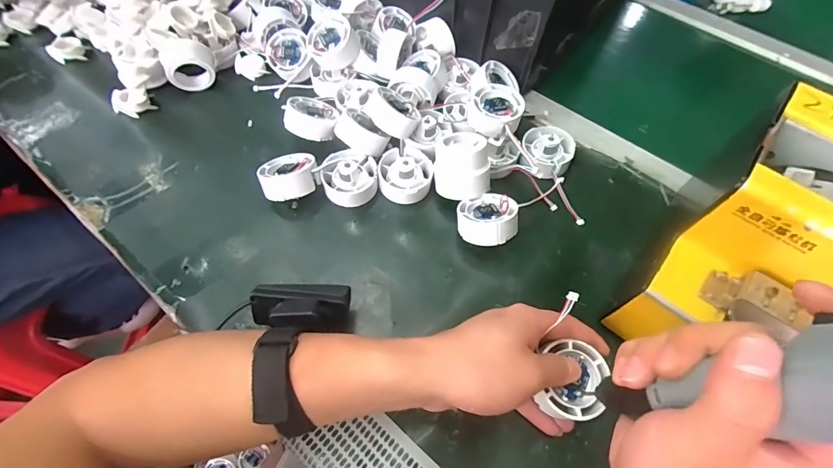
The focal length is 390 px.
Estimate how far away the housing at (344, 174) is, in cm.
38.7
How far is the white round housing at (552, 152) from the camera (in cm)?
41.6
